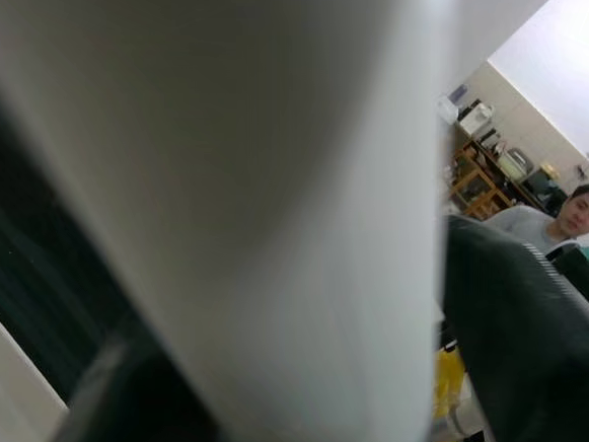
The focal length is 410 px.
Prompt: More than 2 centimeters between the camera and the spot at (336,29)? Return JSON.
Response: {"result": true}

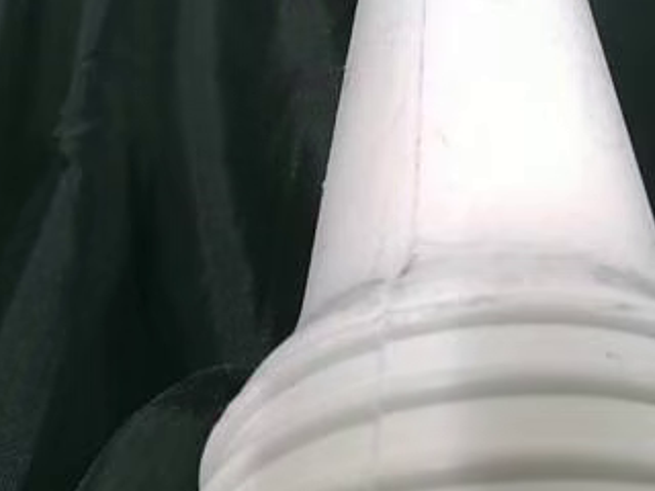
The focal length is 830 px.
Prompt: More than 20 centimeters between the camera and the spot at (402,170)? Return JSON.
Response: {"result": false}

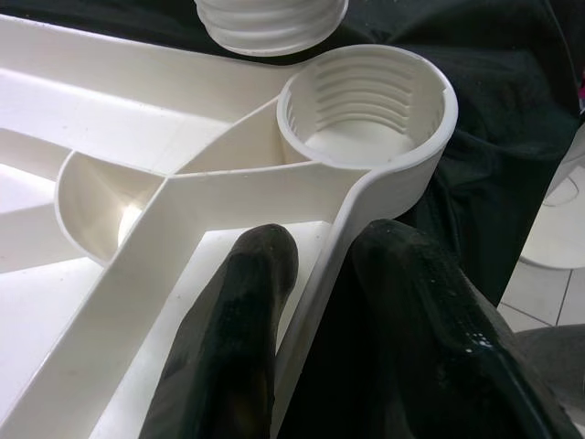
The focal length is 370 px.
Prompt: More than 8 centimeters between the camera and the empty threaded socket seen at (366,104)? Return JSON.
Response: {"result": true}

